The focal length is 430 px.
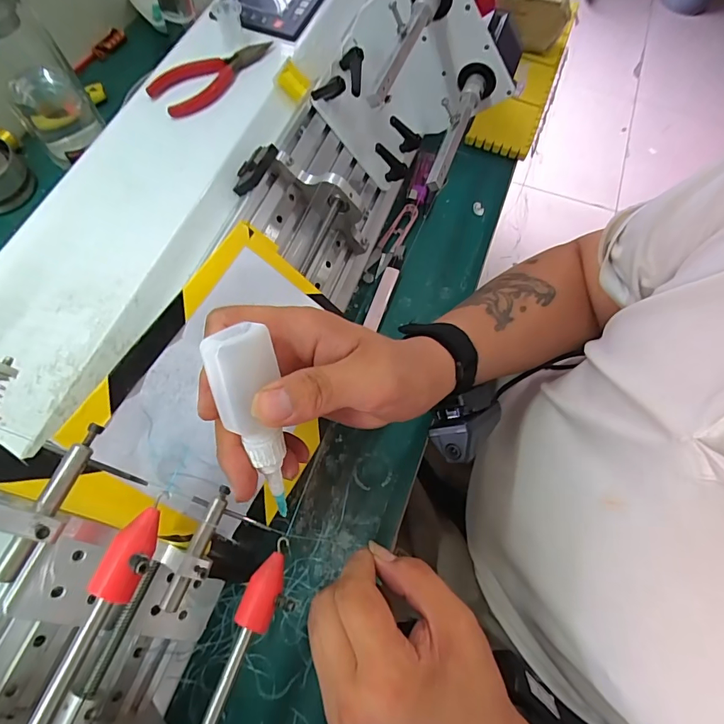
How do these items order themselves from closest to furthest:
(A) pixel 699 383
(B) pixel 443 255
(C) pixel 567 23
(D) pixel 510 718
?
(A) pixel 699 383 < (D) pixel 510 718 < (B) pixel 443 255 < (C) pixel 567 23

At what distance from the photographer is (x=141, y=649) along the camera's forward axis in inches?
11.12

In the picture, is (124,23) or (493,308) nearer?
(493,308)

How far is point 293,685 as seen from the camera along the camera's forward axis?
0.336m

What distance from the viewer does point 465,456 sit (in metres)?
0.297

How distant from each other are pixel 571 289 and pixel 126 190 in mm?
383

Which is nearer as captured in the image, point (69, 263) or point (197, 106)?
point (69, 263)

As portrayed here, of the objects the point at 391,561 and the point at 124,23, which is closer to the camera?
the point at 391,561

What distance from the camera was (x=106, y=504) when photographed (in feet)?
0.830

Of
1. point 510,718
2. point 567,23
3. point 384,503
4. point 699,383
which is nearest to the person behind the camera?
point 699,383

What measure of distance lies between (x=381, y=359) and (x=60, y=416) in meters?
0.213

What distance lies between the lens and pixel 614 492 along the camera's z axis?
262 mm

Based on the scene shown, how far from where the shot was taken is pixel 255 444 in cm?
22.2

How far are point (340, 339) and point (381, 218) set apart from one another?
0.298 meters

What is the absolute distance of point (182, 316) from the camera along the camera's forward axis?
0.291 metres

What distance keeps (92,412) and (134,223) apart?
0.161m

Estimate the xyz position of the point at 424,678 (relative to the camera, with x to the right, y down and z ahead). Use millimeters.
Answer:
(33, 165, 225)

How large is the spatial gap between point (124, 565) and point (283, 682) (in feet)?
0.708

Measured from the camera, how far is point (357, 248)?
42.8 centimetres

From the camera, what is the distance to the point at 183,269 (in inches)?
13.26

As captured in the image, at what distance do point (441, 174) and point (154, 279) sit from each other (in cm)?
25.1

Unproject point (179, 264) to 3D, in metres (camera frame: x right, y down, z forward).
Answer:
(-0.143, -0.076, 0.336)

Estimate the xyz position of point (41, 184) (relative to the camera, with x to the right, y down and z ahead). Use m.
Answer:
(-0.385, -0.213, 0.517)
